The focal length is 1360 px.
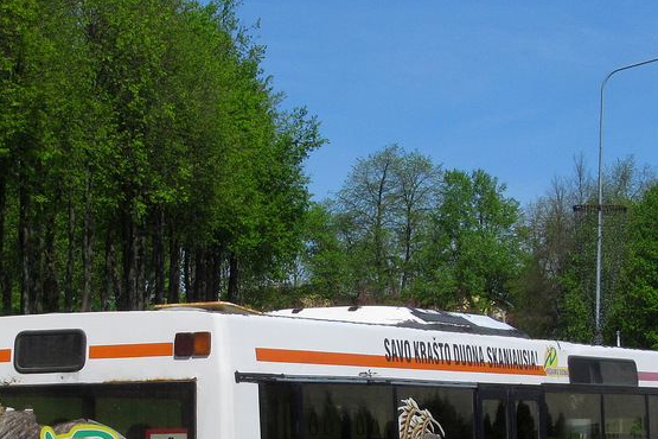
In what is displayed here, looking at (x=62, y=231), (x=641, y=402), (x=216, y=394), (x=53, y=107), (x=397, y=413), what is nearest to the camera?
(x=216, y=394)

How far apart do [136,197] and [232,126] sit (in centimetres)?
482

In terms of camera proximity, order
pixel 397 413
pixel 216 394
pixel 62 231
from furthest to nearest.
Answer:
pixel 62 231 > pixel 397 413 > pixel 216 394

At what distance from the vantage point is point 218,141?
49.1m

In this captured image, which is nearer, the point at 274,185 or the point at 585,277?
the point at 274,185

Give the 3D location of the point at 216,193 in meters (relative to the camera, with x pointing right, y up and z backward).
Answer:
(-4.11, 0.93, -49.68)

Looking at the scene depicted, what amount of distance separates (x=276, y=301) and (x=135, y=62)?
27.1m

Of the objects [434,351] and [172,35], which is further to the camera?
[172,35]

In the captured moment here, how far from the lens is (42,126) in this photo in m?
43.9

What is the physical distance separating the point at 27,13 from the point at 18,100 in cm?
269

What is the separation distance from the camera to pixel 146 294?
63814 mm

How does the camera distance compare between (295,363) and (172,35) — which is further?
(172,35)

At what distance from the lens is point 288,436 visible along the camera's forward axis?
8.29m

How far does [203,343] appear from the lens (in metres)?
7.91

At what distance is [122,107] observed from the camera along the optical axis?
159 ft

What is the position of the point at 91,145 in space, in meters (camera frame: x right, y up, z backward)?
(-8.14, 2.56, -46.60)

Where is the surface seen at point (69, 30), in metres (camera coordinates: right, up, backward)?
(-8.73, 6.36, -45.79)

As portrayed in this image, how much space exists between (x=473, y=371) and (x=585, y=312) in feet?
220

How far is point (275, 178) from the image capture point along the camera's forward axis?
6025cm

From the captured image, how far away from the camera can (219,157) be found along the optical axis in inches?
1937

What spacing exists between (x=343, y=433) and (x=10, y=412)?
84.9 inches

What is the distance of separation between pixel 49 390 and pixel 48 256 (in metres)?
50.3

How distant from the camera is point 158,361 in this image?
7.98m
